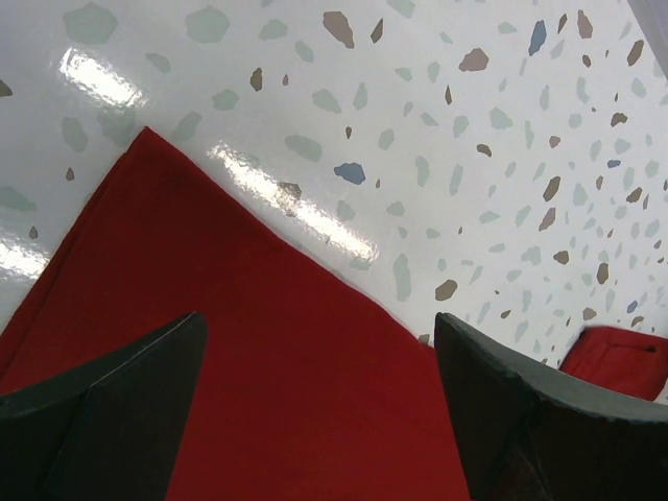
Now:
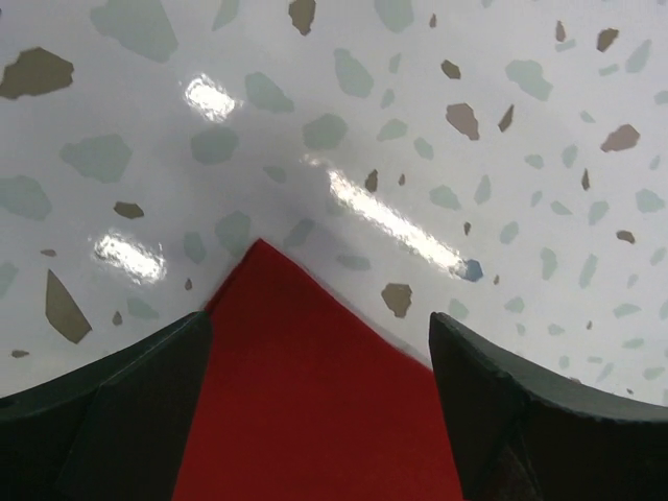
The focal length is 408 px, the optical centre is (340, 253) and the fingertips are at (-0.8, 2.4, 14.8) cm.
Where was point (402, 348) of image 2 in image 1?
[297, 248]
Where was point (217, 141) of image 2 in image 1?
[92, 20]
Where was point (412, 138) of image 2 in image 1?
[293, 40]
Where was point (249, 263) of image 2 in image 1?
[136, 153]
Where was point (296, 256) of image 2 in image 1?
[186, 149]
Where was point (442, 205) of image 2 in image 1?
[324, 108]
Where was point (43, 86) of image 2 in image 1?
out of view
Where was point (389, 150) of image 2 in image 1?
[272, 50]
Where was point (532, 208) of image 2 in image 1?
[405, 117]
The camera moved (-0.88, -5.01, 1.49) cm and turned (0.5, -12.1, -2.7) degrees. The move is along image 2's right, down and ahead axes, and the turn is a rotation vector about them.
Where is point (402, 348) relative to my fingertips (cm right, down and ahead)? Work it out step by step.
In image 1: (297, 248)
Lens distortion: small
With the camera's turn undone = (297, 248) rotated by (-0.5, 12.1, 2.7) degrees = (384, 252)
Shift in y = 252 - 348 = -96 px
Pixels from centre = 252 - 253 = -1 px
Depth = (focal length * move down - pixels from centre * move ahead) / shift = (408 * (-5.01) - (-1) * 1.49) / (-96) = (-2044.08 - (-1.49)) / (-96) = -2042.59 / (-96) = 21.3 cm
Right of the camera = (x - centre x) * depth / focal length = (402 - 340) * 21.3 / 408 = 3.2 cm
Down from the camera = (y - centre y) * depth / focal length = (348 - 253) * 21.3 / 408 = 5.0 cm
From the fingertips = (right, down, depth) - fingertips = (3.2, 5.0, 21.3) - (-0.8, 2.4, 14.8) = (4.0, 2.6, 6.5) cm
If I closed now, would that point be between the fingertips? no
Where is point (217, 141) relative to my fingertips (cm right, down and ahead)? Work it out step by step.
In image 1: (92, 20)
Lens distortion: small
With the camera's turn undone = (92, 20) rotated by (-0.5, 12.1, 2.7) degrees = (208, 38)
Shift in y = 38 - 141 = -103 px
Pixels from centre = 38 - 253 = -215 px
Depth = (focal length * move down - pixels from centre * move ahead) / shift = (408 * (-5.01) - (-215) * 1.49) / (-103) = (-2044.08 - (-320.35)) / (-103) = -1723.73 / (-103) = 16.7 cm
Right of the camera = (x - centre x) * depth / focal length = (217 - 340) * 16.7 / 408 = -5.0 cm
Down from the camera = (y - centre y) * depth / focal length = (141 - 253) * 16.7 / 408 = -4.6 cm
From the fingertips = (right, down, depth) - fingertips = (-5.0, -4.6, 16.7) - (-0.8, 2.4, 14.8) = (-4.2, -7.0, 1.9) cm
If I closed now, would that point be between the fingertips? no
